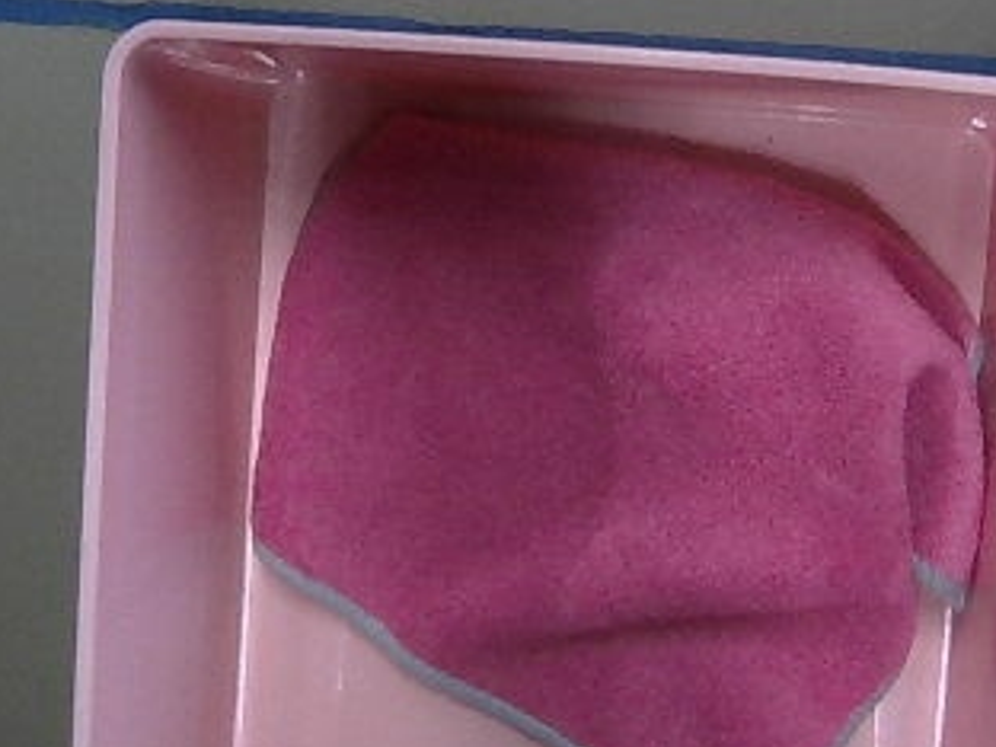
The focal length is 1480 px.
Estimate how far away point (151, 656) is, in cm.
40.9
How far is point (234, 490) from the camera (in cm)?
46.2
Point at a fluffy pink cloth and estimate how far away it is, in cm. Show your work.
Position in the image: (627, 435)
Opposite edges: (306, 219), (914, 620)
Span in the image = √((914 − 306)² + (620 − 219)²) = 728 px
Actual span ≈ 22.1 cm
Depth = focal length × actual span / span in the image = 1480 × 22.1 / 728 = 44.9 cm
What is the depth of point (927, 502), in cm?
43.2
